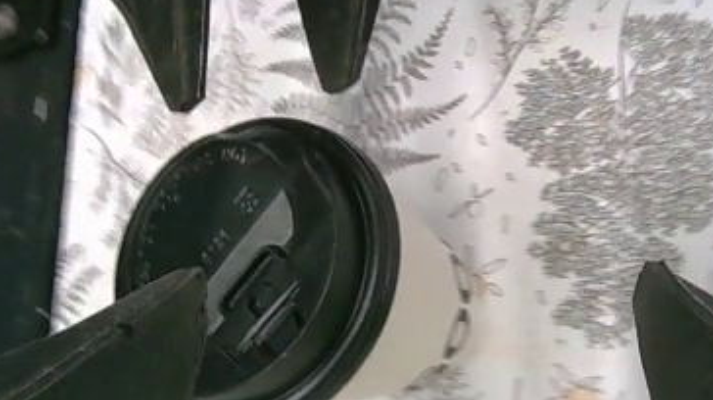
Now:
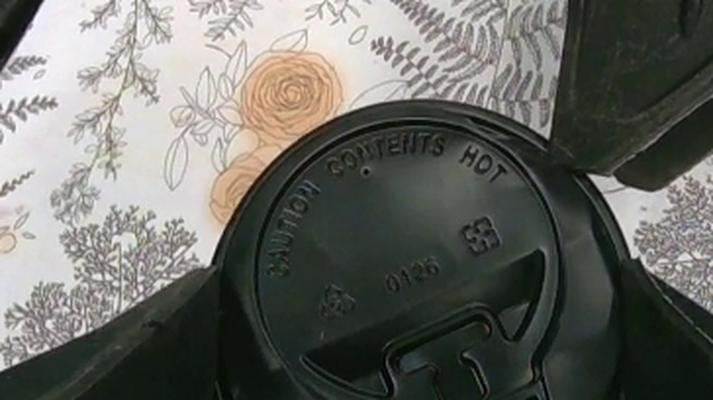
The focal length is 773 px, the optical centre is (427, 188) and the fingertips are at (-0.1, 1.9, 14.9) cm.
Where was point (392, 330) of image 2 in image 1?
[218, 286]
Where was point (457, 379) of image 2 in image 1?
[261, 297]
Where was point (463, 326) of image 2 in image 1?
[261, 263]
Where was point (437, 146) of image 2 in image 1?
[209, 159]
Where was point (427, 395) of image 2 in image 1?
[244, 315]
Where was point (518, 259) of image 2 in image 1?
[275, 204]
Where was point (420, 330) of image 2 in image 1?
[235, 278]
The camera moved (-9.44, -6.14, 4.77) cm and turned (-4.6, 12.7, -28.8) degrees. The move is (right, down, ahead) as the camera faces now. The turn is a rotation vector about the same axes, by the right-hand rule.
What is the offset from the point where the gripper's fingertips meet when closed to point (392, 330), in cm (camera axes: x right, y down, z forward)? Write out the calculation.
Match in image 1: (218, 286)
Lens distortion: small
Corrected for the turn = (218, 286) rotated by (4.6, -12.7, 28.8) degrees = (18, 64)
Parallax in x = 18 − 392 = -374 px
Pixels from centre = 18 − 427 = -409 px
Depth = (focal length × move right − pixels from centre × move ahead) ÷ parallax = (773 × (-9.44) − (-409) × 4.77) ÷ (-374) = (-7297.12 − (-1950.93)) ÷ (-374) = -5346.19 ÷ (-374) = 14.3 cm
Right of the camera = (x − centre x) × depth ÷ focal length = (392 − 427) × 14.3 ÷ 773 = -0.6 cm
Down from the camera = (y − centre y) × depth ÷ focal length = (330 − 188) × 14.3 ÷ 773 = 2.6 cm
Offset = (right, down, depth) − fingertips = (-0.6, 2.6, 14.3) − (-0.1, 1.9, 14.9) = (-0.5, 0.7, -0.6) cm
Between the fingers? yes
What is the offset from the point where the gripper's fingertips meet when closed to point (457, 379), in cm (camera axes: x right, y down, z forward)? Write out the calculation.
Match in image 1: (261, 297)
Lens distortion: small
Corrected for the turn = (261, 297) rotated by (4.6, -12.7, 28.8) degrees = (58, 98)
Parallax in x = 58 − 457 = -399 px
Pixels from centre = 58 − 427 = -369 px
Depth = (focal length × move right − pixels from centre × move ahead) ÷ parallax = (773 × (-9.44) − (-369) × 4.77) ÷ (-399) = (-7297.12 − (-1760.13)) ÷ (-399) = -5536.99 ÷ (-399) = 13.9 cm
Right of the camera = (x − centre x) × depth ÷ focal length = (457 − 427) × 13.9 ÷ 773 = 0.5 cm
Down from the camera = (y − centre y) × depth ÷ focal length = (379 − 188) × 13.9 ÷ 773 = 3.4 cm
Offset = (right, down, depth) − fingertips = (0.5, 3.4, 13.9) − (-0.1, 1.9, 14.9) = (0.6, 1.5, -1.0) cm
Between the fingers? yes
